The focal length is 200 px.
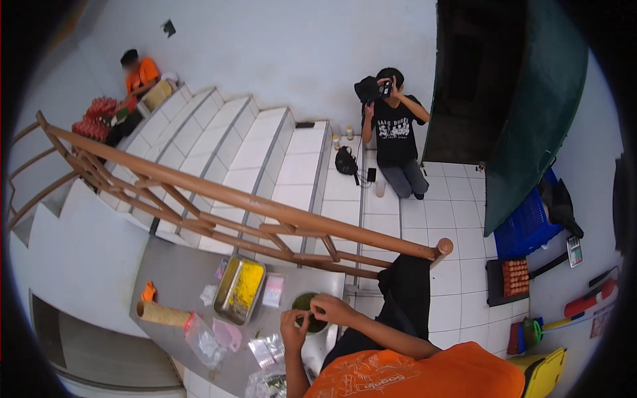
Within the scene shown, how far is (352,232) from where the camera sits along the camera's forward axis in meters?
0.571

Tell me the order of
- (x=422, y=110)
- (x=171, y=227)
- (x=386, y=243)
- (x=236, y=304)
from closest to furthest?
(x=386, y=243) < (x=236, y=304) < (x=171, y=227) < (x=422, y=110)

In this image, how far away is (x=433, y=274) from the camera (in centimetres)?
134.6

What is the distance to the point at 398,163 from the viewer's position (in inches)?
63.00

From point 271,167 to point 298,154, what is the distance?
34.3 centimetres

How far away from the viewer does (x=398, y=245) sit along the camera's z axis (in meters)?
0.598

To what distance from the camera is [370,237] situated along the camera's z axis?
0.580 m

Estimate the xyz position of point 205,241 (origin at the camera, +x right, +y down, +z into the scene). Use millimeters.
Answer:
(-687, 233, 1085)

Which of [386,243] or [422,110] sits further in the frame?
[422,110]

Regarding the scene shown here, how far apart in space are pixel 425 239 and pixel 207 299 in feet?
5.237

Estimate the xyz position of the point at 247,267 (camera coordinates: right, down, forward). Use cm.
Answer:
(-33.8, 30.5, 89.5)

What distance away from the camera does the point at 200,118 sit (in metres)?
1.372

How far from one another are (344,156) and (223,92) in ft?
4.190

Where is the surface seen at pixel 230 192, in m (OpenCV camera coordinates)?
(-0.229, -0.027, 0.493)

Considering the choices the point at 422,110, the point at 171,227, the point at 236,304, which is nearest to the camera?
the point at 236,304

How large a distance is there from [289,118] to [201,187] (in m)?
1.332

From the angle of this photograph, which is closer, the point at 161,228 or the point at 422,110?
the point at 161,228

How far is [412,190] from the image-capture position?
4.936ft

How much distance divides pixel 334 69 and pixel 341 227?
1578mm

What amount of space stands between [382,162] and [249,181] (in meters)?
1.124

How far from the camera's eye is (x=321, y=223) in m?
0.554

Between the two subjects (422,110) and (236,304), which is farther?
(422,110)

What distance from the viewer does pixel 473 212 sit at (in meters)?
1.568
